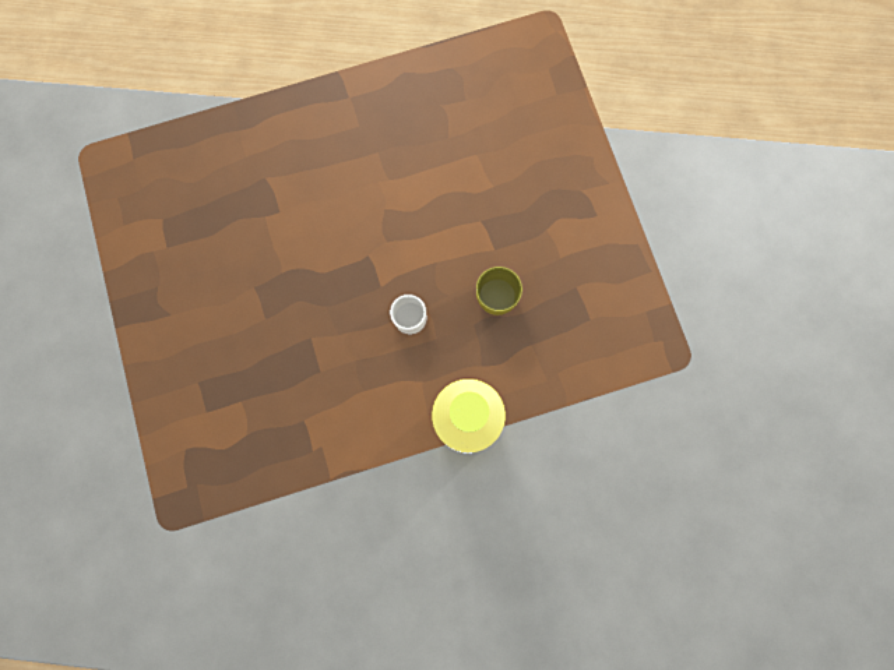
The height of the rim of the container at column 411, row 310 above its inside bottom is 0.026 m.
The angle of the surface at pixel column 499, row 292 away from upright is 90°.
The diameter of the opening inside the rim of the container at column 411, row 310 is 0.032 m.
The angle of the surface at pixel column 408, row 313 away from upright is 89°.
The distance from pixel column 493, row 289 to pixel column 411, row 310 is 0.088 m.
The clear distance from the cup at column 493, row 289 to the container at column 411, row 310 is 0.052 m.
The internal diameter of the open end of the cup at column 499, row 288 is 0.043 m.
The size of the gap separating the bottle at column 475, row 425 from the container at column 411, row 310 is 0.075 m.
